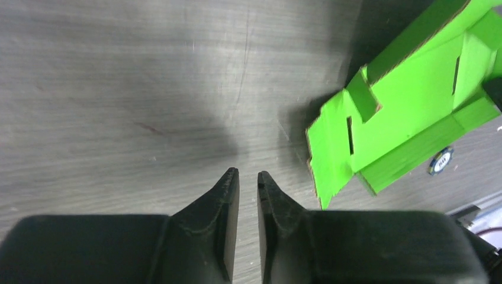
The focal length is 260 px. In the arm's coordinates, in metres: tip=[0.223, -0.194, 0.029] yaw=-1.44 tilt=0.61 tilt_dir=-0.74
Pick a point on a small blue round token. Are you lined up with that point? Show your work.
Small blue round token: pixel (445, 157)
Where the gripper would land if it went straight down: (234, 161)
Offset right in the picture: about 0.272 m
Offset up in the picture: about -0.072 m
Picture right, in the arm's axes = (cos(yaw), sin(yaw)) = (cos(-1.44), sin(-1.44)) = (0.130, -0.991)
Picture up, in the arm's axes = (-sin(yaw), cos(yaw)) = (0.991, 0.130)
Move = offset right * picture right + offset up * picture up = 0.272 * (0.130, -0.991) + (-0.072) * (0.991, 0.130) = (-0.036, -0.279) m
Goal = tip + move = (0.223, -0.194) + (-0.036, -0.279) = (0.187, -0.473) m
Length of the move = sqrt((-0.036)^2 + (-0.279)^2) = 0.281 m
Lined up (within 0.02 m)? 0.281 >= 0.02, so no
